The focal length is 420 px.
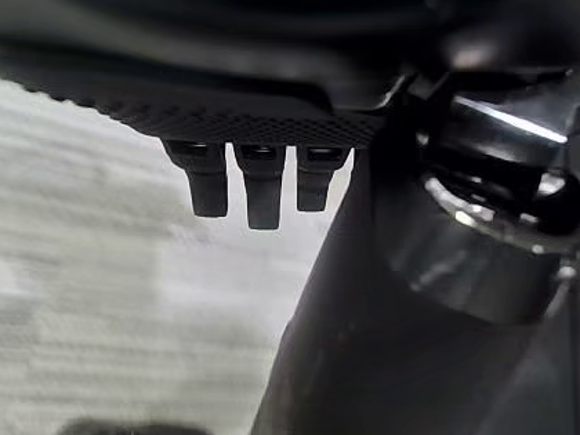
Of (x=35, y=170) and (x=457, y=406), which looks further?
(x=35, y=170)

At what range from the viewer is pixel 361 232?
0.08m

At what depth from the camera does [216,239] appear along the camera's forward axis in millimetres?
608

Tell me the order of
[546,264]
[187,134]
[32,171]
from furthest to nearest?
[32,171] → [187,134] → [546,264]

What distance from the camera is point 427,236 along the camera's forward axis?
6.7cm

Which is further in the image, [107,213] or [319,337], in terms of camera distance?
[107,213]

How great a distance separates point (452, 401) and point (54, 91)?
0.09 meters

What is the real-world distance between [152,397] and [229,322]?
0.438 ft

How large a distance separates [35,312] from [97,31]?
570 millimetres

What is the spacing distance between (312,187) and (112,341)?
48.3 cm

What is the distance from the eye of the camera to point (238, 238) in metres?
0.62

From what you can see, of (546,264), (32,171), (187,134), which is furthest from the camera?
(32,171)

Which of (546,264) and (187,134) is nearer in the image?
(546,264)

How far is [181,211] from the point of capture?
598 mm

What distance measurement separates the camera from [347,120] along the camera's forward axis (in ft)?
0.24

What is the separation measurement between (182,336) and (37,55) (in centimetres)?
55.9

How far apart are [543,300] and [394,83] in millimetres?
42

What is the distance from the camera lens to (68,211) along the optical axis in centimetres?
55.5

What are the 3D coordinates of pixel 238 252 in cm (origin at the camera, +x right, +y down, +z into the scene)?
(-7.5, 5.1, 61.8)

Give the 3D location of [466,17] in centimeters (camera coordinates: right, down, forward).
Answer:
(2.2, -2.5, 5.1)

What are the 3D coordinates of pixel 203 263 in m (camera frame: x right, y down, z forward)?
(-0.121, 0.065, 0.599)

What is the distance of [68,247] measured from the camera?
549mm

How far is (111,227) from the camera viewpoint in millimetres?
568
